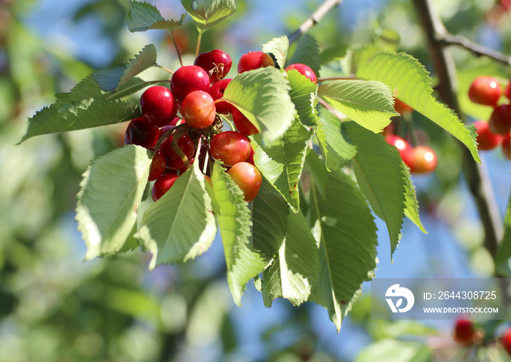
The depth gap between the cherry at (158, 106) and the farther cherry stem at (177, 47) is 6 cm.
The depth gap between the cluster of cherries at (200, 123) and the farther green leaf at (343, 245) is 5 cm.
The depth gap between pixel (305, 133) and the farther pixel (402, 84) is 7 cm.
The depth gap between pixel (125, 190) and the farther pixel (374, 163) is 5 cm.
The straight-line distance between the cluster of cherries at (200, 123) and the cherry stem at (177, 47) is 9 cm.
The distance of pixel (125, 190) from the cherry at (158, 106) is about 5 cm.
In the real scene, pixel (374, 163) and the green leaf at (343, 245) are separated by 5 cm, point to point.
